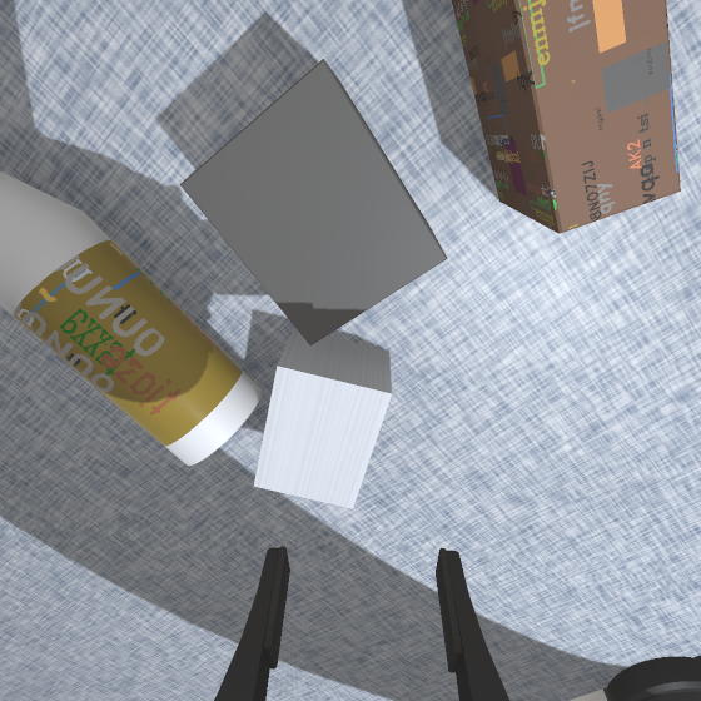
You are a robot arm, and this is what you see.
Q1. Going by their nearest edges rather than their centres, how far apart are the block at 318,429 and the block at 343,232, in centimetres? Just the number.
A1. 2.3

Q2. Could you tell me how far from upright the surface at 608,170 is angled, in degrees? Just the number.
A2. 90

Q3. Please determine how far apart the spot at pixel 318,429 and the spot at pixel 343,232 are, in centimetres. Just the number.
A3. 9.9

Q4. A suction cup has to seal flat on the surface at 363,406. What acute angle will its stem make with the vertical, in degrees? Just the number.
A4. 0

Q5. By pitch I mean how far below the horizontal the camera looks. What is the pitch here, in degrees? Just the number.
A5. 64

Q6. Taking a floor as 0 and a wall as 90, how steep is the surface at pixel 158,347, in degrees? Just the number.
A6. 49

